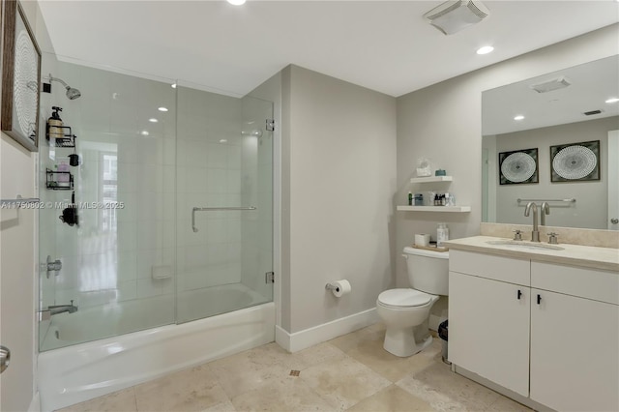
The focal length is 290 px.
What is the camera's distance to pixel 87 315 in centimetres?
214

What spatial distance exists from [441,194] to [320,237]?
1130 mm

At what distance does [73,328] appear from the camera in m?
1.97

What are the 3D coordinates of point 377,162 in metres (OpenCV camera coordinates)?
(0.67, -0.43, 2.92)

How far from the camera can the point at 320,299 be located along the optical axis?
8.25 feet

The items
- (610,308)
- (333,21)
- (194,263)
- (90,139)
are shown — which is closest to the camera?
(610,308)

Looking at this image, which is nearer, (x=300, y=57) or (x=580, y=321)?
(x=580, y=321)

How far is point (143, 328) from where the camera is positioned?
2.06 metres

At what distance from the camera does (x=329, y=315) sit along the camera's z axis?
256 centimetres

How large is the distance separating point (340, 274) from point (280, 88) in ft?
5.51

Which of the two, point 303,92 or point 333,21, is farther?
point 303,92

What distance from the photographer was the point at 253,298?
102 inches

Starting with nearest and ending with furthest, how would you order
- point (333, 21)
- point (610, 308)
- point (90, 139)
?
point (610, 308) → point (333, 21) → point (90, 139)

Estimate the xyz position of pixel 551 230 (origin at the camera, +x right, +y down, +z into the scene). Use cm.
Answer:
(168, 17, 204)

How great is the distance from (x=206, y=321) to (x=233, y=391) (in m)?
0.56

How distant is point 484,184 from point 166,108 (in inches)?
107

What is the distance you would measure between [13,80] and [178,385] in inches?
72.4

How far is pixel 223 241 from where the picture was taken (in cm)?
283

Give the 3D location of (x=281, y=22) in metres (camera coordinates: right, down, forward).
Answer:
(-0.17, -1.13, 1.81)

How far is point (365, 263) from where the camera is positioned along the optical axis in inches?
111

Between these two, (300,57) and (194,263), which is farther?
(194,263)

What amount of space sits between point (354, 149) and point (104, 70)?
2.11 m

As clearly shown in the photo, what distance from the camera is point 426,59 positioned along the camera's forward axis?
2.25 metres
